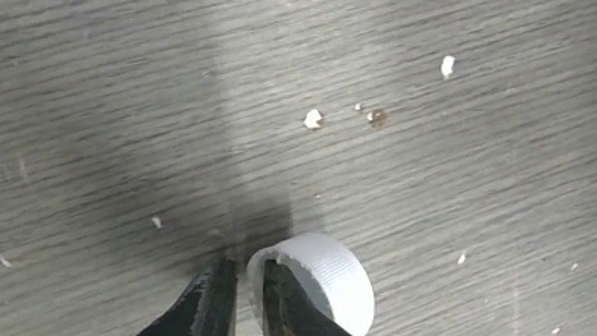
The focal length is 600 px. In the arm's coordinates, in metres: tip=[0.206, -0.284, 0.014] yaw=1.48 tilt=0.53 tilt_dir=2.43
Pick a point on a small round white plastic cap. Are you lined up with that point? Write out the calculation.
Small round white plastic cap: pixel (322, 265)
Going straight down, the gripper lands at: (238, 266)
Offset right in the image ≈ 0.013 m
Offset up in the image ≈ 0.009 m
Image right, in the arm's axes = (cos(yaw), sin(yaw)) = (cos(1.48), sin(1.48)) = (0.091, 0.996)
Image up, in the arm's axes = (-sin(yaw), cos(yaw)) = (-0.996, 0.091)
Move = offset right * image right + offset up * image up = 0.013 * (0.091, 0.996) + 0.009 * (-0.996, 0.091) = (-0.008, 0.014) m
New position = tip + move = (0.206, -0.284) + (-0.008, 0.014) = (0.198, -0.270) m
Length of the move = sqrt((-0.008)^2 + 0.014^2) = 0.016 m
Lined up (within 0.02 m)? 0.016 < 0.02, so yes
